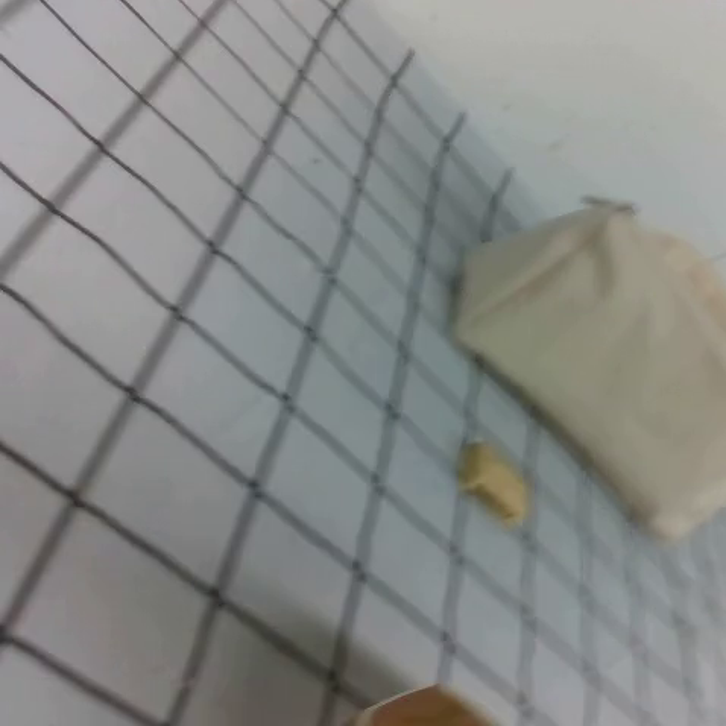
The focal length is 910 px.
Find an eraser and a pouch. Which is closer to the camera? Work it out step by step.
Eraser: at (494, 483), depth ≈ 41.2 cm
Pouch: at (623, 363), depth ≈ 45.7 cm
Depths: 41.2 < 45.7
Answer: eraser
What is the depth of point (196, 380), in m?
0.30
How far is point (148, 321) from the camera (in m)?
0.29
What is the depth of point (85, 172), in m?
0.30
